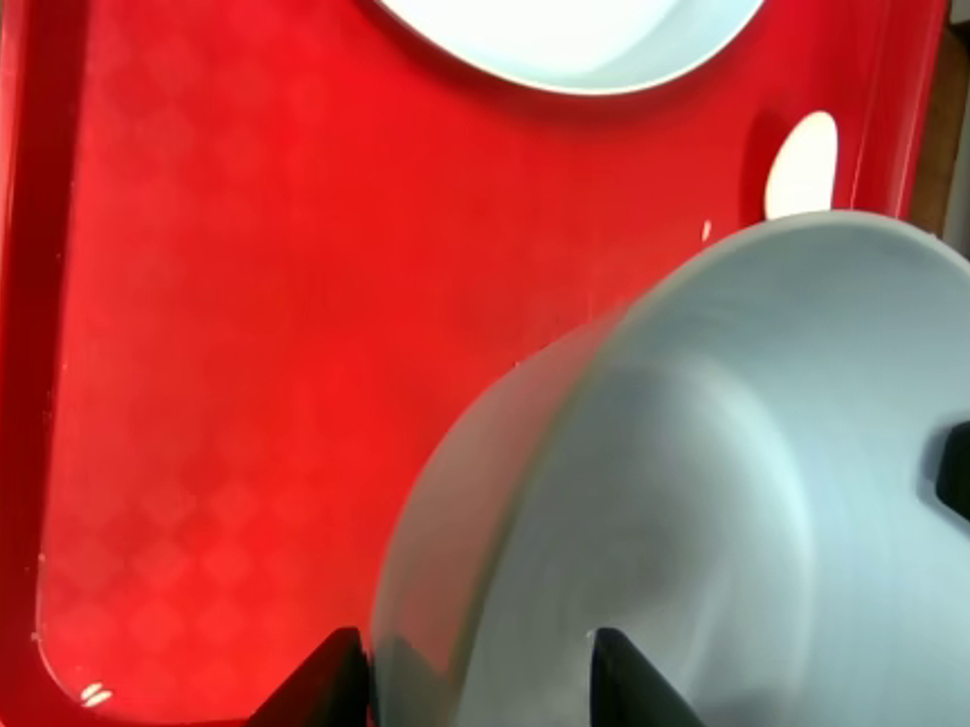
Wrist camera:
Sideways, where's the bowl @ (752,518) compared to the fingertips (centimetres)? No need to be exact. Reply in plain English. Measured left/right from the fingertips, the bowl @ (752,518) sits 5 centimetres to the right.
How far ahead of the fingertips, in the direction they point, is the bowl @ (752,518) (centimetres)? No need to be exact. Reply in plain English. Along where the gripper points, the separation between its tips and the bowl @ (752,518) is 5 centimetres.
